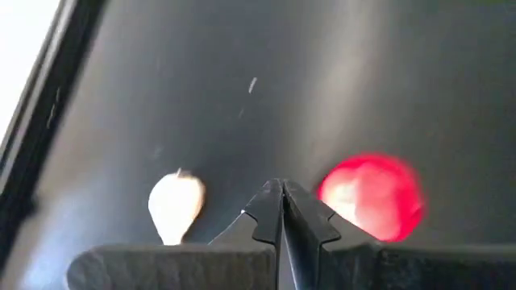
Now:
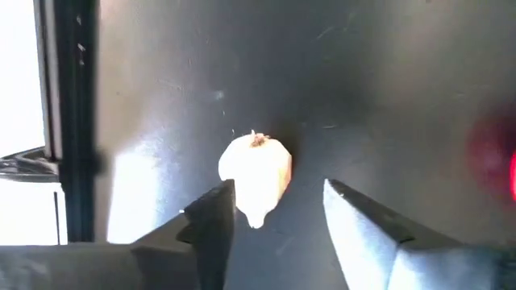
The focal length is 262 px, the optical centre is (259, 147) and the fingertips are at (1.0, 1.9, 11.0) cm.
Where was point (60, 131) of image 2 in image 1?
[8, 174]
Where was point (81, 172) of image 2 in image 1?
[9, 213]
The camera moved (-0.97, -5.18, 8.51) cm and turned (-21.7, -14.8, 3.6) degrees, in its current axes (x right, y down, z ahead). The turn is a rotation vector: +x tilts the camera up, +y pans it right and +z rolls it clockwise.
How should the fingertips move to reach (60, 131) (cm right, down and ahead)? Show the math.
Match in image 1: (8, 174)
Lens distortion: small
With the camera's turn undone = (8, 174) rotated by (21.7, 14.8, -3.6) degrees = (109, 88)
Shift in x = 109 - 60 = 49 px
Pixels from centre = 109 - 259 = -150 px
Depth = (focal length * move right - pixels from centre * move ahead) / shift = (262 * (-0.97) - (-150) * 8.51) / 49 = (-254.14 - (-1276.5)) / 49 = 1022.36 / 49 = 20.9 cm
Right of the camera: about -16.1 cm
Down from the camera: about -1.3 cm
Offset = (right, down, depth) - fingertips = (-16.1, -1.3, 20.9) - (1.0, 1.9, 11.0) = (-17.1, -3.2, 9.9) cm
Between the fingers? no
